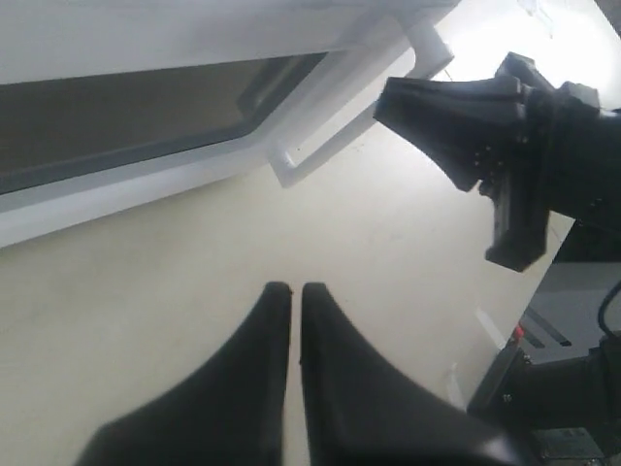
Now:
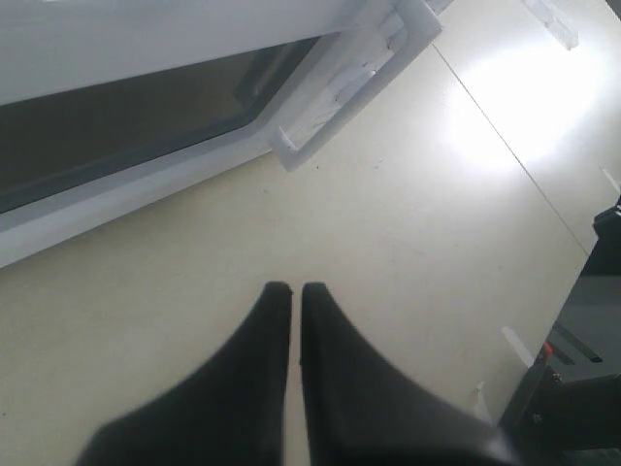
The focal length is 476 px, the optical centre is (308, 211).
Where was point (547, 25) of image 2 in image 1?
[531, 14]
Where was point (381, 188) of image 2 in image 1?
[361, 173]
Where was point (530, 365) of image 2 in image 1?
[502, 347]
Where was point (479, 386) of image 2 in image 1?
[452, 368]
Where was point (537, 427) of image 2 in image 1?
[506, 407]
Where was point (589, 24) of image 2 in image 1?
[571, 13]
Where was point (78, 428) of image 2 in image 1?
[52, 409]
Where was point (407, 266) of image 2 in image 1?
[384, 250]
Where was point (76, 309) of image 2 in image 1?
[50, 290]
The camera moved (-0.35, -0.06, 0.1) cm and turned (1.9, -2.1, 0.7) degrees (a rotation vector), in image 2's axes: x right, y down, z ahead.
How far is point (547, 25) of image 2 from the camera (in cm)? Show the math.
Match in image 1: (531, 14)
Lens distortion: small
Corrected for the turn = (531, 14) rotated by (-1.9, 2.1, -0.7) degrees = (547, 26)
Disparity in y = 26 - 25 = 1 px, too small to triangulate
Estimated depth: about 113.5 cm
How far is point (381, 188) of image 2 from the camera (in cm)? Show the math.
Match in image 1: (361, 173)
Lens distortion: small
Corrected for the turn = (361, 173) rotated by (-1.9, 2.1, -0.7) degrees = (378, 188)
Disparity in x = 378 - 381 = -3 px, too small to triangulate
Estimated depth: about 57.1 cm
